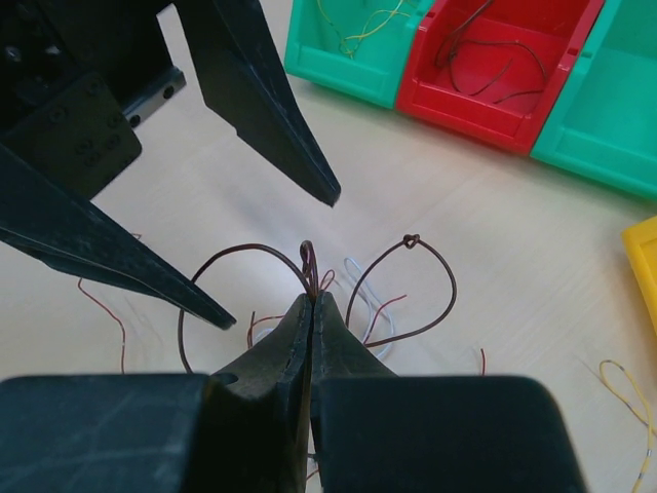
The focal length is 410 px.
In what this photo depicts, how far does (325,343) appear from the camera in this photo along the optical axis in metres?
0.095

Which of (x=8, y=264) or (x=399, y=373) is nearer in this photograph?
(x=399, y=373)

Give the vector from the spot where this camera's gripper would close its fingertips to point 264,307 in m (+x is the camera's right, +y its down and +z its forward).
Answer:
(-0.048, 0.027, 0.175)

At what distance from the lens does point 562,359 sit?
0.278m

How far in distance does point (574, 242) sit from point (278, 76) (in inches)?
10.68

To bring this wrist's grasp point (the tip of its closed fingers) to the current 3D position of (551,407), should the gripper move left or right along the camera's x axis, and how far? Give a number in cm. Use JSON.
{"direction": "right", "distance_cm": 2.3}

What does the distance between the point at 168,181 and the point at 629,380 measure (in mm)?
408

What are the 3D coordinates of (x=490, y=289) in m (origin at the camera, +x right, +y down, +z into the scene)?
(0.121, 0.030, 0.305)

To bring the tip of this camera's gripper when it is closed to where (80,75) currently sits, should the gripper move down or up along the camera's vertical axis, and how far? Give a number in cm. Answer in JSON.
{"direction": "up", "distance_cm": 7.6}

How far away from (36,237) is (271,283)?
0.745ft

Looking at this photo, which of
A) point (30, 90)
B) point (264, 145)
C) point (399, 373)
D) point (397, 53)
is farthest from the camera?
point (397, 53)

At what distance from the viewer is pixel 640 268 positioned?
26.8 centimetres

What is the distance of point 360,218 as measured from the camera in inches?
13.64

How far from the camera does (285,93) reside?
14.9 centimetres

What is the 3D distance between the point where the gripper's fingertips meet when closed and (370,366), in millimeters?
69

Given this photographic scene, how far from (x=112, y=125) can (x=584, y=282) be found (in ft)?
1.034

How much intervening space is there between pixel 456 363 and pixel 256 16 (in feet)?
0.811

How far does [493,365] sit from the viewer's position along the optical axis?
0.928 feet

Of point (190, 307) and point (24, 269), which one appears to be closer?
point (190, 307)

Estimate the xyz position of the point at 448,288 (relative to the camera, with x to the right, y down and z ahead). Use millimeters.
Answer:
(90, 29, 310)

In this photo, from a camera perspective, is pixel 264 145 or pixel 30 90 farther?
pixel 264 145

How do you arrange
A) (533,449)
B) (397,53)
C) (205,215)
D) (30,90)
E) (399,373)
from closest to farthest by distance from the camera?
(533,449)
(30,90)
(399,373)
(397,53)
(205,215)

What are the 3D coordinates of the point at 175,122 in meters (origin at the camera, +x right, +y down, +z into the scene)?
(-0.163, -0.133, 0.424)

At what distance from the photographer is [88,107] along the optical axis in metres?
0.138

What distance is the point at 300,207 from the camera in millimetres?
359

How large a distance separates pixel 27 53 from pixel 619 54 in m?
0.462

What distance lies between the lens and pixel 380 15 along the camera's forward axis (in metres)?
0.446
